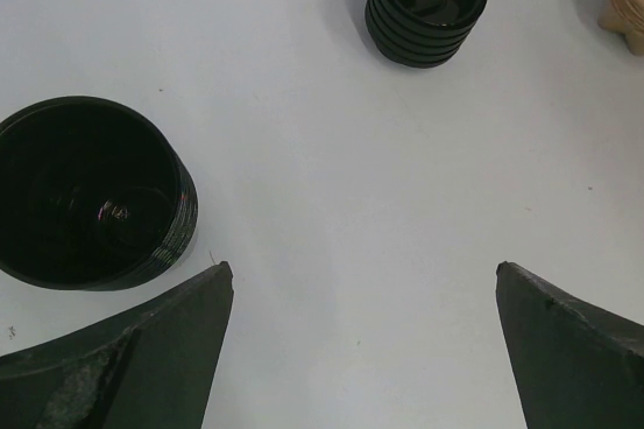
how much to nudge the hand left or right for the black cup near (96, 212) left by 0.18 m
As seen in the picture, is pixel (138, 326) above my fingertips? no
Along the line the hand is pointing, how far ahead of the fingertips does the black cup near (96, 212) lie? approximately 0.12 m
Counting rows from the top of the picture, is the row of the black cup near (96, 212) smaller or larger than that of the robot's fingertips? smaller
